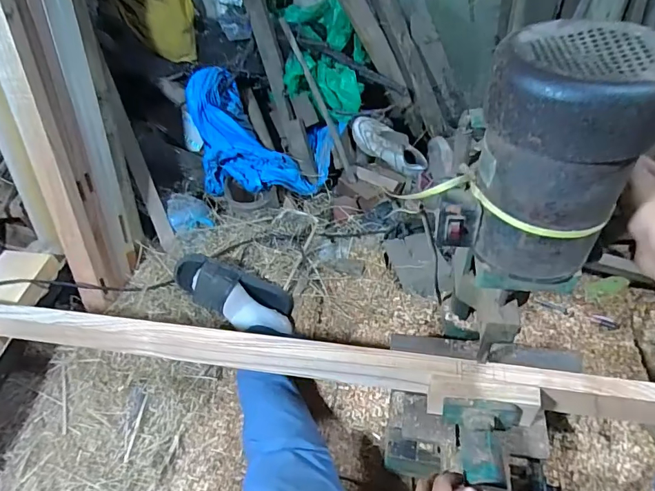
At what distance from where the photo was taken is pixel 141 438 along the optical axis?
87.7 cm

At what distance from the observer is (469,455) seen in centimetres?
59.6

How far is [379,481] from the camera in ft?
2.549

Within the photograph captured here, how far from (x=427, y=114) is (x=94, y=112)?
0.921 meters

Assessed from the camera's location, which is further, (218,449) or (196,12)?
(196,12)

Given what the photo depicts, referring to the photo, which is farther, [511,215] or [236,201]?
[236,201]

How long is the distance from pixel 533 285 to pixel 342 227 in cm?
82.8

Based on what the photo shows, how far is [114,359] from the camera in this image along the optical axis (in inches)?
39.07

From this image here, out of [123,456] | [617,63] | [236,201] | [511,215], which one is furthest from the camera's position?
[236,201]

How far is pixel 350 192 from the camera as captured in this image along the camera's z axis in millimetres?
1302

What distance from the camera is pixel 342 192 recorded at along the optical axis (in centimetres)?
130.5

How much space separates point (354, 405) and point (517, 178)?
0.626 m

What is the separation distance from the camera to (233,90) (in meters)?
1.315

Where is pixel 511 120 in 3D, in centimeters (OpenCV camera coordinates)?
(14.1, -9.6, 33.9)

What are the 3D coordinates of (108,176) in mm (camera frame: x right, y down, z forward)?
(-548, -173, 1107)

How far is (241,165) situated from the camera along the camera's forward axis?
4.135 ft

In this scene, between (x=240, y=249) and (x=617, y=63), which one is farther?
(x=240, y=249)

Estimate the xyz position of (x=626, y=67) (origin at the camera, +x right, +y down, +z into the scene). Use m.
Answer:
(0.216, -0.128, 0.319)

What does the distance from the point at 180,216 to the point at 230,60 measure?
0.480 m

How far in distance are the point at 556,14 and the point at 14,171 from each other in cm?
148.9

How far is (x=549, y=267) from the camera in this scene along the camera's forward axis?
419 mm

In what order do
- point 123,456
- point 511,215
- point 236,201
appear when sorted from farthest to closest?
point 236,201 → point 123,456 → point 511,215

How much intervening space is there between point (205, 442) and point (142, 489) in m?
0.132
